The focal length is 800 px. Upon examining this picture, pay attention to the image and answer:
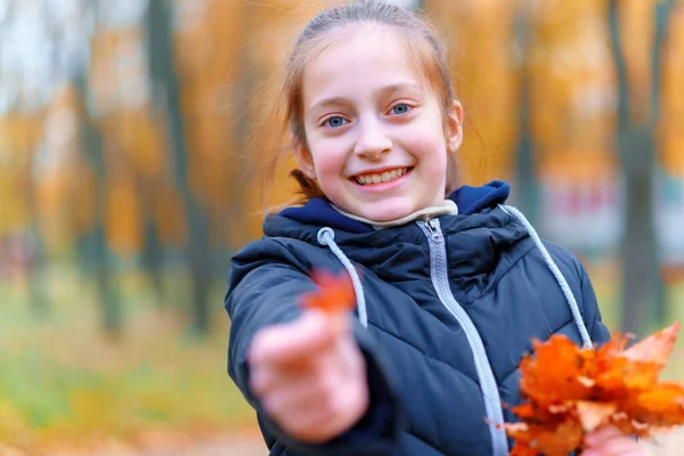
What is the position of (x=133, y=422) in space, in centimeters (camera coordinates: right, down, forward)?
(-246, 230, 943)

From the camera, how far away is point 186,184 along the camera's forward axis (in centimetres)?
1334

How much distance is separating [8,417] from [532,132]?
10759 millimetres

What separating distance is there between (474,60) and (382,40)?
13.4 metres

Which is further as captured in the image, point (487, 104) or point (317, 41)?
point (487, 104)

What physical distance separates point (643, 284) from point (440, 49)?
30.7ft

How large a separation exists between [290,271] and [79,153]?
12.6 m

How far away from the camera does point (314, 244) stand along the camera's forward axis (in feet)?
6.07

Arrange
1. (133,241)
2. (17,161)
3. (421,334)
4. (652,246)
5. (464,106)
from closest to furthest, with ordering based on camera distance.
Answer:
(421,334) → (464,106) → (652,246) → (17,161) → (133,241)

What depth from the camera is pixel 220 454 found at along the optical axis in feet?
26.8

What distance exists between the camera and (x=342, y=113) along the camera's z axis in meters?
1.88

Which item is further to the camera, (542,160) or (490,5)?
(542,160)

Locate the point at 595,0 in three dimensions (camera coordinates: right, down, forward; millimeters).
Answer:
(4098, -3674, 12859)

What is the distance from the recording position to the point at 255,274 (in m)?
1.71

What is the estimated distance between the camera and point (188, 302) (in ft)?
47.4

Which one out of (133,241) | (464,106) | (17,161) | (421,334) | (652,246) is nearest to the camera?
(421,334)

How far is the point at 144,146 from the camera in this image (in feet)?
46.2

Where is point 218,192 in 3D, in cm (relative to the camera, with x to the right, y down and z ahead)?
(-233, -68, 1498)

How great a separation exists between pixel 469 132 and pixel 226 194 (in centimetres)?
1216

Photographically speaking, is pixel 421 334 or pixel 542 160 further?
pixel 542 160

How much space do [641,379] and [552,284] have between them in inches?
17.1

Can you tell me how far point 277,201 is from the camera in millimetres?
3098

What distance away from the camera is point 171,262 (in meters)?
17.9
